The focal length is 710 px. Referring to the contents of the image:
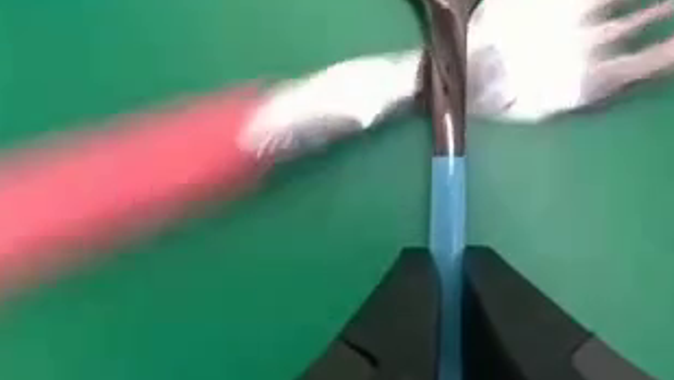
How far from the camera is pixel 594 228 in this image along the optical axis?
117 mm

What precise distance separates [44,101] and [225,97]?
0.111 ft

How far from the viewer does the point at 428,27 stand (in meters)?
0.123

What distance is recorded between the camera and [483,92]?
12.0 centimetres

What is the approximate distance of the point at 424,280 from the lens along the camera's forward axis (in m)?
0.093

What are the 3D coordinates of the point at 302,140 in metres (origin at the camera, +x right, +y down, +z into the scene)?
(-0.006, -0.008, 0.122)

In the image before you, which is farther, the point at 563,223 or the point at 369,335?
the point at 563,223

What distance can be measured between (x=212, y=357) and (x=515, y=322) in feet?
0.197

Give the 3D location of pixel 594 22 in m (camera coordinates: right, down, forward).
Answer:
(0.045, -0.029, 0.120)

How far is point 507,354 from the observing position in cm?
7.3

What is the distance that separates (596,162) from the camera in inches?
4.64

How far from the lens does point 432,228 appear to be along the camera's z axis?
11.5cm

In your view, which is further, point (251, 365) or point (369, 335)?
point (251, 365)

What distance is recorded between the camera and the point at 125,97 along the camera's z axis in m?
0.130

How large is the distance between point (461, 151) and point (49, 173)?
71 mm

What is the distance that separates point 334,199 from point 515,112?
0.034 m

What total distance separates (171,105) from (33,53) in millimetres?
29

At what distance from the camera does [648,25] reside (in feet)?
0.392

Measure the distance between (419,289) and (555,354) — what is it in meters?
0.022

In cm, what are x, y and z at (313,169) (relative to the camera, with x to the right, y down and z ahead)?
(-0.4, -0.4, 12.4)

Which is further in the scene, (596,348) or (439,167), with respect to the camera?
(439,167)
